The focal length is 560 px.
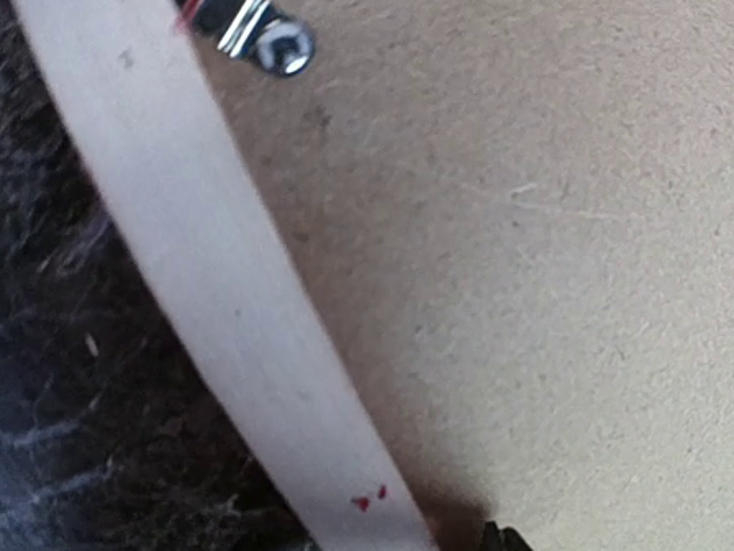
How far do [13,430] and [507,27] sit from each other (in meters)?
0.096

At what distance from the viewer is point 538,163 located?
77mm

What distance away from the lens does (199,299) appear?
7.2 centimetres

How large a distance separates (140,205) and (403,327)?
3.9cm

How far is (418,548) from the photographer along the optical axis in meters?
0.090

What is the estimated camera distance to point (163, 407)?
8.3 centimetres

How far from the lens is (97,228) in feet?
0.240

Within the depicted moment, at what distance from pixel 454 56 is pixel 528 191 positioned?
0.022 meters

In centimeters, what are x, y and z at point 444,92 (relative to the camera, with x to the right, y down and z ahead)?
(1.0, -2.4, 7.1)

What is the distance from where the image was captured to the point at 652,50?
3.00 inches

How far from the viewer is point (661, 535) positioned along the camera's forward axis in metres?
0.110

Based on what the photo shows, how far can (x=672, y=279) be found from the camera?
0.292 feet

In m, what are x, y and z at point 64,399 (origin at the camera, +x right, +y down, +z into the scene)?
(-0.047, 0.019, 0.078)

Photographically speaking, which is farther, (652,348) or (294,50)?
(652,348)

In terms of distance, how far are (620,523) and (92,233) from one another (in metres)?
0.115

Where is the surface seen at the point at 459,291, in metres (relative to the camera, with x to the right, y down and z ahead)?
(0.013, 0.002, 0.079)

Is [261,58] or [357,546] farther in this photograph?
[357,546]

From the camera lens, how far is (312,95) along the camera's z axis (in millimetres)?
67

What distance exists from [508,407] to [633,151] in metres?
0.045

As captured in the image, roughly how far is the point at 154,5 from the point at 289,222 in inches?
1.27
